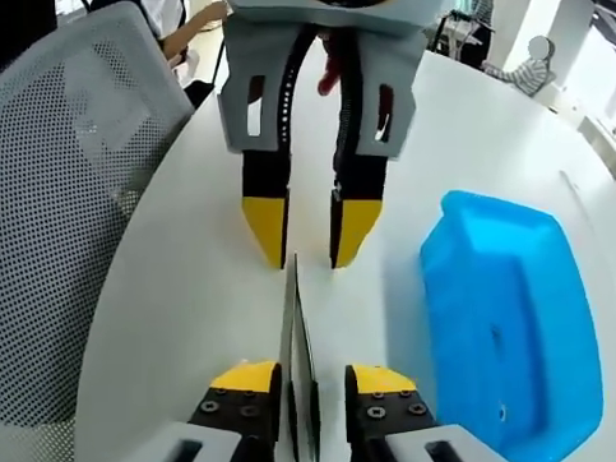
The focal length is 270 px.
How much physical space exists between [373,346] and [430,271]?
5.9cm

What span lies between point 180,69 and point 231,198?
78.6cm

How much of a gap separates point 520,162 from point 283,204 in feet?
1.181

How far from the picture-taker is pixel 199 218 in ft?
0.575

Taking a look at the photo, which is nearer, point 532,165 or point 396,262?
point 396,262

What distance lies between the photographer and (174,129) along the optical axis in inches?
9.51

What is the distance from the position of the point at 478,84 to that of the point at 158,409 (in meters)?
0.739

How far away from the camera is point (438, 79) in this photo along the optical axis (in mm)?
411

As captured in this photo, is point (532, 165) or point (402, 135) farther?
point (532, 165)

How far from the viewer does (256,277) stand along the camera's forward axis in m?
0.155

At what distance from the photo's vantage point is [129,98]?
0.188 metres

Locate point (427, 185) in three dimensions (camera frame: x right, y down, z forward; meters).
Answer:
(0.105, -0.041, 0.219)

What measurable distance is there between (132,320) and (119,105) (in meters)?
0.185

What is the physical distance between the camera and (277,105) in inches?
4.18

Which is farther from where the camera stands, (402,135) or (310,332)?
(310,332)

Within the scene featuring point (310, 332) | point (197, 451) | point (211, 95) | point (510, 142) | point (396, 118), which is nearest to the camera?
point (197, 451)

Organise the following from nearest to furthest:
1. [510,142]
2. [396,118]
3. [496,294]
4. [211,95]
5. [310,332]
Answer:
[396,118] < [310,332] < [496,294] < [211,95] < [510,142]

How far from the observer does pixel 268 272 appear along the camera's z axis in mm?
157

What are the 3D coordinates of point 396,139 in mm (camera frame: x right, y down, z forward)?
(40, -42, 115)

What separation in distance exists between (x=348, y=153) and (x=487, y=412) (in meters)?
0.133

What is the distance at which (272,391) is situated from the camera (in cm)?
8.3

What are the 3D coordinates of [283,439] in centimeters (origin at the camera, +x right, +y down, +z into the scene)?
(-1.3, 10.2, 10.3)

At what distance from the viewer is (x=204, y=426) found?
5.9 cm
